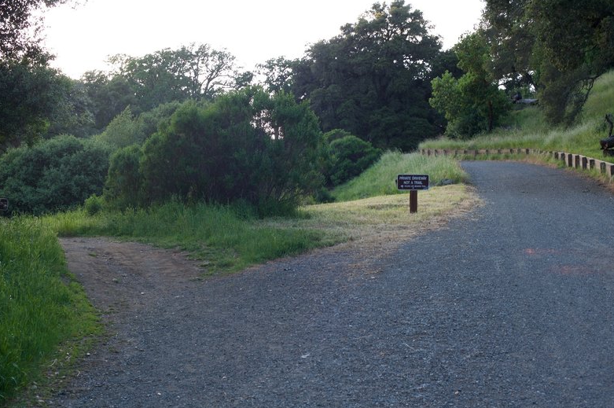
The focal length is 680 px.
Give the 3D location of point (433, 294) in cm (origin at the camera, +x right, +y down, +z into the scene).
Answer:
(143, 102, 767)

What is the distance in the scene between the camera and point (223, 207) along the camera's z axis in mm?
15367

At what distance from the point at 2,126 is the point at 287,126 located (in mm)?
6302

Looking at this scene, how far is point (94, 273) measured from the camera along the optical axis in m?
10.1

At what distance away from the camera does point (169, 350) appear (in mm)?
6462

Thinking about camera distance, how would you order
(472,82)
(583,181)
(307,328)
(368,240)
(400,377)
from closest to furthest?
(400,377) → (307,328) → (368,240) → (583,181) → (472,82)

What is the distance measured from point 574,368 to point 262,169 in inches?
443

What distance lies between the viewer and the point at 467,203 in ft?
55.1

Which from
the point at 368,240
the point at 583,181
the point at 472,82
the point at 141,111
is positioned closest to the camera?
the point at 368,240

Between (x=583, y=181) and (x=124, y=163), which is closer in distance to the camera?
(x=124, y=163)

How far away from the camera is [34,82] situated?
13.0 metres

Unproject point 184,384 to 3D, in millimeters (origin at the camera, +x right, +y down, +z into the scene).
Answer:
(-991, 1455, 5508)

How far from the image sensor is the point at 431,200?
17675 millimetres

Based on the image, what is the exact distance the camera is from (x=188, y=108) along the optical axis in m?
16.2

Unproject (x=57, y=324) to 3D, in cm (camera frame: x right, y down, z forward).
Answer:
(-250, 121, 683)

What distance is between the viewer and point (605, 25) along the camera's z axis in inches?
742

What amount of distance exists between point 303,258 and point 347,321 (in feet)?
12.3

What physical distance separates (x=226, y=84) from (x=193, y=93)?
3.23 meters

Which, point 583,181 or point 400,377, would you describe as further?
point 583,181

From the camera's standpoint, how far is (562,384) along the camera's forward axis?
4.99 metres

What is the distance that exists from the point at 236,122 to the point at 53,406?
11.9 m

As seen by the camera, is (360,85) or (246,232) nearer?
(246,232)

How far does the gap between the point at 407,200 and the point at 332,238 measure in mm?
7034
